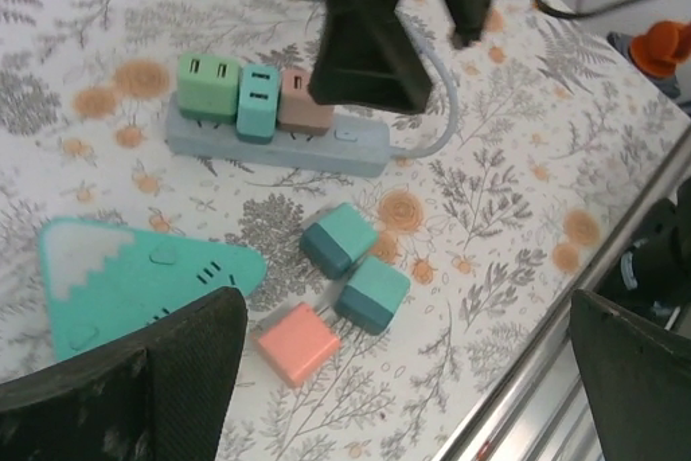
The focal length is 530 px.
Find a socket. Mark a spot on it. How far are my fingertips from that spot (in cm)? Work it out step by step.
Where the fingertips would meet: pixel (405, 298), depth ≈ 14.9 cm
Socket: pixel (356, 144), depth ≈ 43.1 cm
Forward = object depth - fingertip depth = 43.1 - 14.9 = 28.2 cm
Right of the fingertips ≈ -3.7 cm
Down from the fingertips ≈ -9.1 cm
Distance = √(forward² + right² + down²) = √(28.2² + (-3.7)² + (-9.1)²) = 29.9 cm
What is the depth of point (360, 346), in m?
0.390
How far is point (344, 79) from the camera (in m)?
0.275
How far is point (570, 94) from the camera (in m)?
0.580
